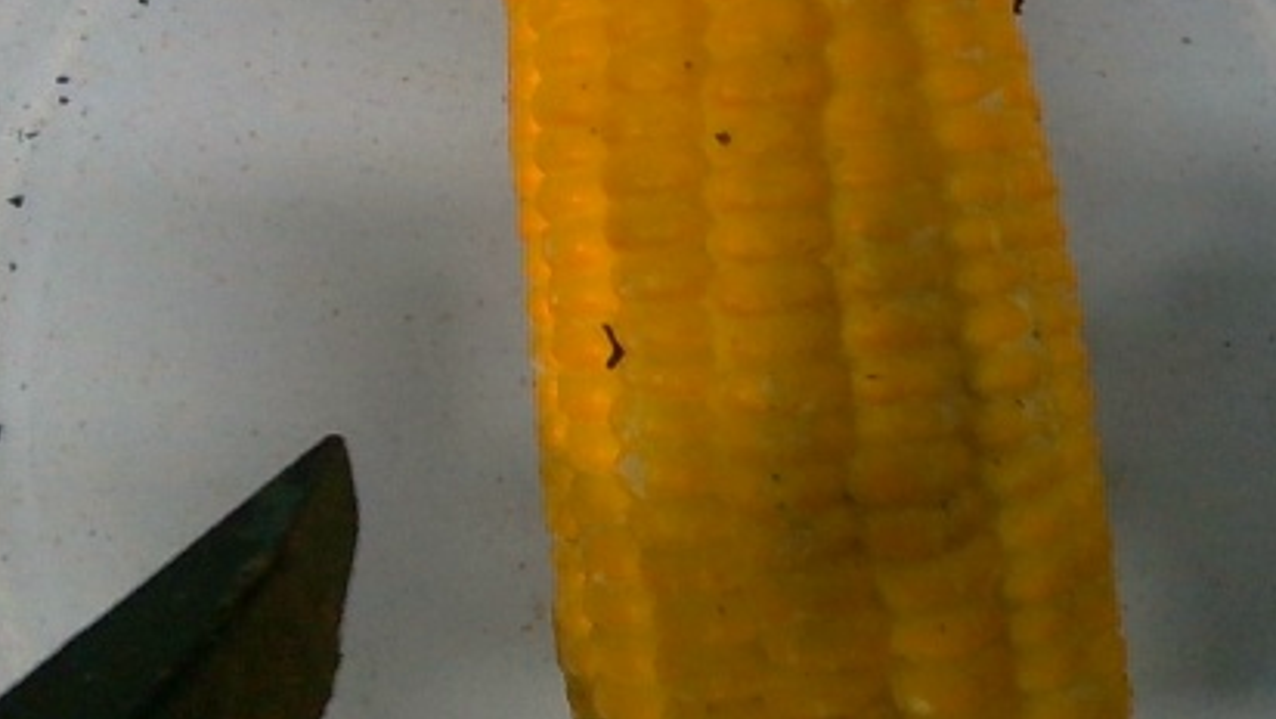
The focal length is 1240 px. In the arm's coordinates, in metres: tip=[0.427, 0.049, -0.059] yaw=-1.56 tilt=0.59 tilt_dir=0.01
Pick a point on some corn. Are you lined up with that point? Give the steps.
Corn: at (840, 643)
Going straight down, the gripper lands at: (804, 468)
Offset right in the image ≈ 0.002 m
Offset up in the image ≈ -0.010 m
Image right, in the arm's axes = (cos(yaw), sin(yaw)) = (cos(-1.56), sin(-1.56)) = (0.011, -1.000)
Image up, in the arm's axes = (-sin(yaw), cos(yaw)) = (1.000, 0.011)
Move = offset right × image right + offset up × image up = 0.002 × (0.011, -1.000) + (-0.010) × (1.000, 0.011) = (-0.010, -0.002) m
Target = tip + move = (0.427, 0.049) + (-0.010, -0.002) = (0.417, 0.047) m
Length of the move = √((-0.010)² + (-0.002)²) = 0.010 m
Lined up (within 0.02 m)? 0.010 < 0.02, so yes
